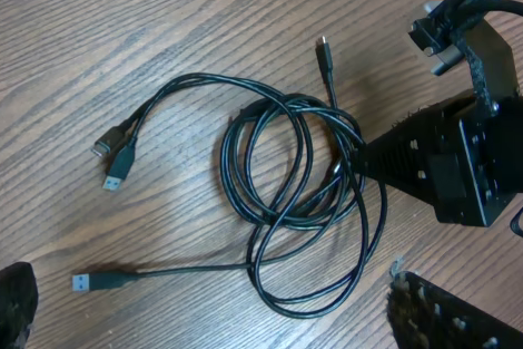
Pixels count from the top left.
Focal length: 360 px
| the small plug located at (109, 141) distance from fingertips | 217 mm |
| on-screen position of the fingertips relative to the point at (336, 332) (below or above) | above |
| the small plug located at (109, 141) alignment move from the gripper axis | 86 mm left, then 43 mm down |
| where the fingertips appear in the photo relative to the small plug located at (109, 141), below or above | below |
